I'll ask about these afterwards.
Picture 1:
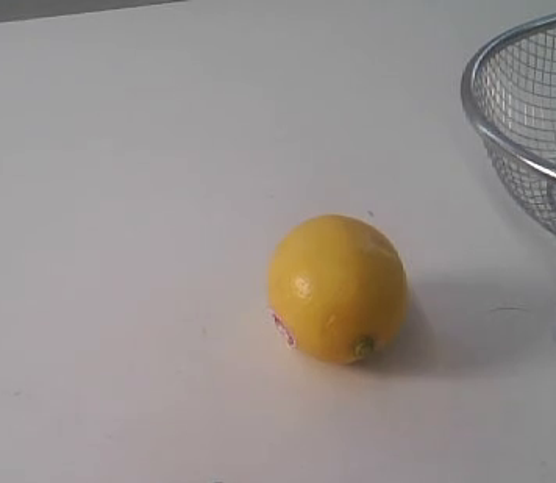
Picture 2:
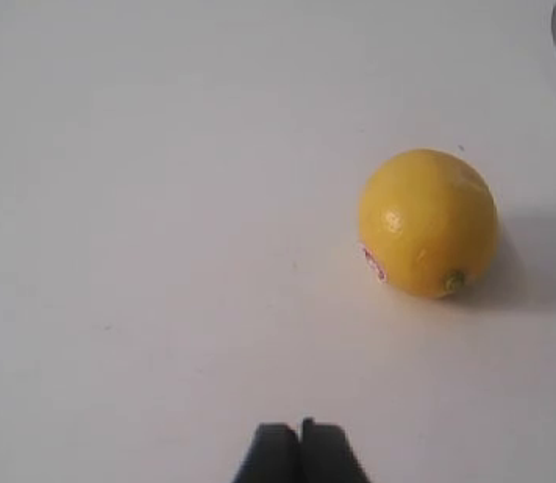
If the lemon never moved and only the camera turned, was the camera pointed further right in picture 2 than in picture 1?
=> no
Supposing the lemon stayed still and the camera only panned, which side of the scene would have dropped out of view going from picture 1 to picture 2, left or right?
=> right
